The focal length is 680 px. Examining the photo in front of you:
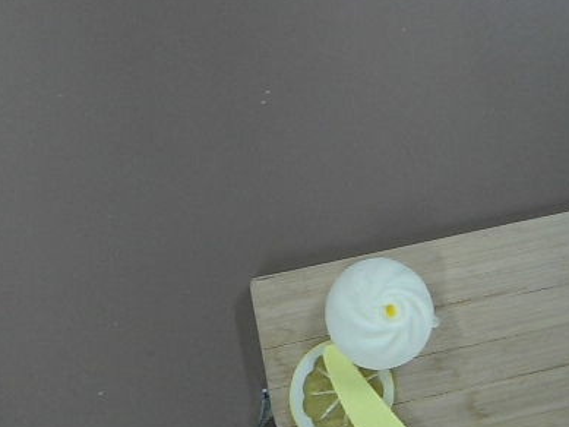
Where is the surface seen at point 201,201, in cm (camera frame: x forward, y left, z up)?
(41.4, 5.1, 0.8)

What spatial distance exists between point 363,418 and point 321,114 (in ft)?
0.60

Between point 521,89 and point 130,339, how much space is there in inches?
11.36

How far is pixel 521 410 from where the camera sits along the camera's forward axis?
38.9 cm

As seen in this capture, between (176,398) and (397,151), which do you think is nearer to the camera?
(176,398)

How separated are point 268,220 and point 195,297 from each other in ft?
0.21

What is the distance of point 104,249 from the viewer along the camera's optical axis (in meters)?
0.41

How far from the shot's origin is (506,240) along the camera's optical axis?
40.4 cm

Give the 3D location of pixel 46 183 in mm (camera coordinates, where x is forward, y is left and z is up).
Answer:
(412, 143, 18)

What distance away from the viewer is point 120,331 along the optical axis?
401mm

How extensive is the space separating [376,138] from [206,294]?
0.14 meters

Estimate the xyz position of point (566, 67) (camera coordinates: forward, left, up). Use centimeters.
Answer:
(43.8, -18.4, 9.5)

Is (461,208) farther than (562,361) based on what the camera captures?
Yes

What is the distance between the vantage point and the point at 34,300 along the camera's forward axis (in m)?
0.40

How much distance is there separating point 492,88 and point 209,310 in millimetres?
227

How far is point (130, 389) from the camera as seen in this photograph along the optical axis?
1.301ft

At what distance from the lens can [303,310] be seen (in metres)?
0.39

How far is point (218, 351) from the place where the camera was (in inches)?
15.81

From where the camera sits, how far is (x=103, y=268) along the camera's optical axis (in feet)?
1.33

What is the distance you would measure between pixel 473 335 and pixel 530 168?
11.4 centimetres
